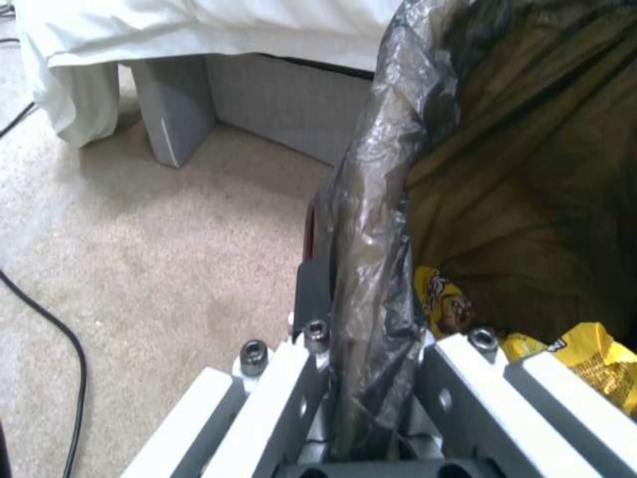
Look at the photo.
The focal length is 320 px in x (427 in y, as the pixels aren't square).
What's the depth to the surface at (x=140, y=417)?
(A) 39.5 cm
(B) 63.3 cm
A
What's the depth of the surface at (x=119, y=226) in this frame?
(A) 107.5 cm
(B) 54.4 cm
B
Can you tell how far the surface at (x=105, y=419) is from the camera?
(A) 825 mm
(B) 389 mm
B
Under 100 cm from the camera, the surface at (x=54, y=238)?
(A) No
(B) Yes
B
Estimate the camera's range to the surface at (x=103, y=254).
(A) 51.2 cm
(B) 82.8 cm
A
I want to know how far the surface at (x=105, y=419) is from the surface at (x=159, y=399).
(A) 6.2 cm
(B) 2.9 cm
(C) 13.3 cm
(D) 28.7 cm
A
